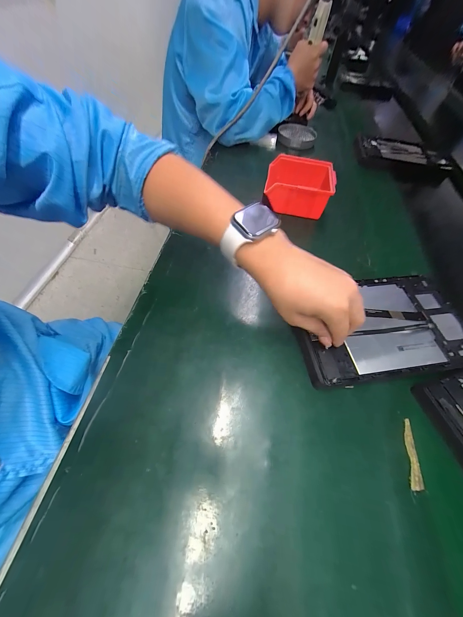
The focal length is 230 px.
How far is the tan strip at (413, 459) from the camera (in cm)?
25.9
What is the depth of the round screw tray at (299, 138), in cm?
67.0
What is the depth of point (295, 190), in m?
0.455
